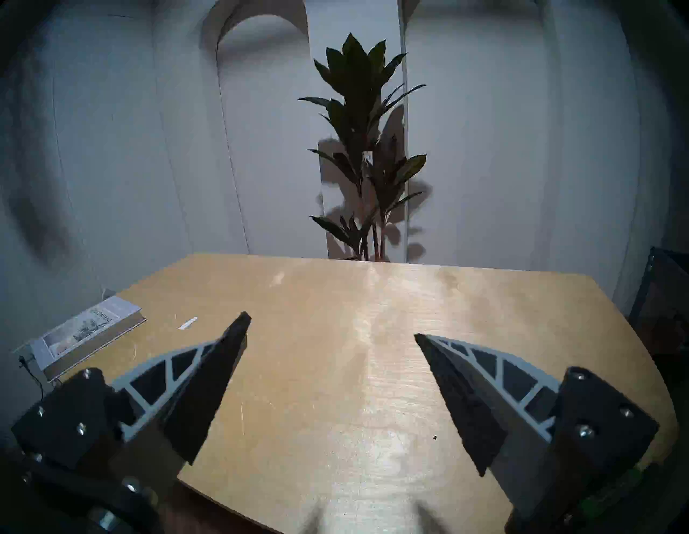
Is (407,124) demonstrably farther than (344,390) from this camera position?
Yes

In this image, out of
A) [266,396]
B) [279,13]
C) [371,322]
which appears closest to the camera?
[266,396]

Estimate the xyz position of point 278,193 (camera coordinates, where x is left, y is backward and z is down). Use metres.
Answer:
(0.431, -1.886, -0.523)

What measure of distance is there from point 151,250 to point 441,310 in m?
2.012

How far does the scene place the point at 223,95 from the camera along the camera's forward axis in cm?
173.0

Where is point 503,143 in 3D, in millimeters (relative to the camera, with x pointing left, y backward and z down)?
(-925, -1330, -678)

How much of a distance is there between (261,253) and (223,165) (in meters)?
0.728

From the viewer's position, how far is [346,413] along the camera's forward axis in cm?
30.6

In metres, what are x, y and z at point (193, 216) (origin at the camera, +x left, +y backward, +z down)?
(1.139, -1.990, -0.386)

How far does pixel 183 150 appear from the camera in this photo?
5.843 ft

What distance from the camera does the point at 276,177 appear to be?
1.841 metres

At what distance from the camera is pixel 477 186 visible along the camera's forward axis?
4.808ft

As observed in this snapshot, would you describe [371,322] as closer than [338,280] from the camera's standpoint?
Yes

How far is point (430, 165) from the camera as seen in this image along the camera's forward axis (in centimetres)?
151.6

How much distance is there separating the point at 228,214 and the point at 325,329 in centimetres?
175.4

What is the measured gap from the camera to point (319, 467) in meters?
0.247

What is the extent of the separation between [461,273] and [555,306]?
209 mm

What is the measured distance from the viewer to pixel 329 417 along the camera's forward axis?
0.993 feet

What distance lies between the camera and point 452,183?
1.509 metres

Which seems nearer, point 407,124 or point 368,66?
point 368,66

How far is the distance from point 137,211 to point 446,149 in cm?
203.0

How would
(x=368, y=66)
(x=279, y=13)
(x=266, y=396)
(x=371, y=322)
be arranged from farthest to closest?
(x=279, y=13), (x=368, y=66), (x=371, y=322), (x=266, y=396)

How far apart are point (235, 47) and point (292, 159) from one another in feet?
2.920
